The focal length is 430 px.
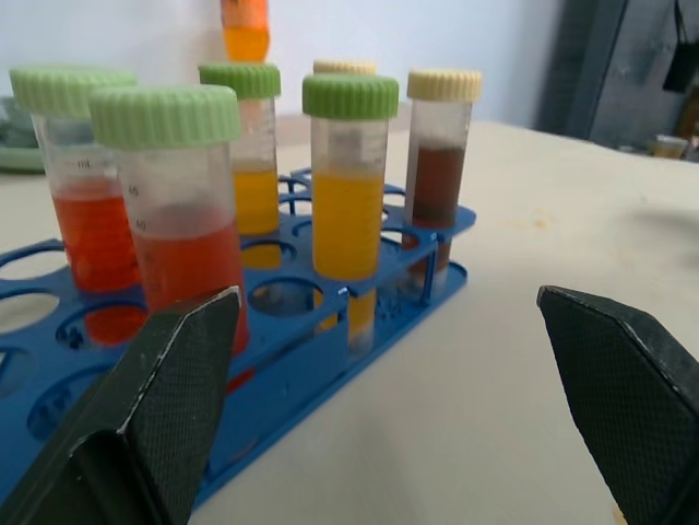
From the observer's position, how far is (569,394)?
3.48 inches

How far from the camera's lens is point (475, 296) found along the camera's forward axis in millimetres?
255

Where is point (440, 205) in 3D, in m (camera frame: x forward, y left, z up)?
(0.226, -0.047, 0.031)

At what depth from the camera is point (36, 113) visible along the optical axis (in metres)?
0.13

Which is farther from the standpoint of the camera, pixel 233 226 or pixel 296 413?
pixel 296 413

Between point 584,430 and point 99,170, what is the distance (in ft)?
0.56

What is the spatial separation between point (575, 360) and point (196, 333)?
74 millimetres

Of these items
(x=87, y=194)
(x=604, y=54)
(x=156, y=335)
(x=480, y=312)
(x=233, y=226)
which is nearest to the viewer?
(x=156, y=335)

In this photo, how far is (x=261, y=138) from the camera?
0.20m

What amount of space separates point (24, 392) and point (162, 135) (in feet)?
0.28

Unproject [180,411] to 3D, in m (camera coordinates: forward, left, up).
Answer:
(0.068, 0.027, -0.024)

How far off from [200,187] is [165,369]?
0.06m

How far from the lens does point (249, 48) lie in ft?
1.81

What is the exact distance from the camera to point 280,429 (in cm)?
16.3

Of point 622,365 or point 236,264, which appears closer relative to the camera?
point 622,365

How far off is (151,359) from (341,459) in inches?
4.27

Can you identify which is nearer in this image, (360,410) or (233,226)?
(233,226)

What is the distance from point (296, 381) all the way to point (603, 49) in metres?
1.11

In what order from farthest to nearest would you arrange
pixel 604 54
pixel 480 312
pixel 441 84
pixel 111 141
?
pixel 604 54 → pixel 480 312 → pixel 441 84 → pixel 111 141

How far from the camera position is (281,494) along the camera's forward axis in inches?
5.51

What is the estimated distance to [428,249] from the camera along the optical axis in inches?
8.57

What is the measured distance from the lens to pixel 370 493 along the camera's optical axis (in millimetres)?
142

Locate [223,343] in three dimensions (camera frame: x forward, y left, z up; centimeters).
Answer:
(9.0, 2.7, -1.7)
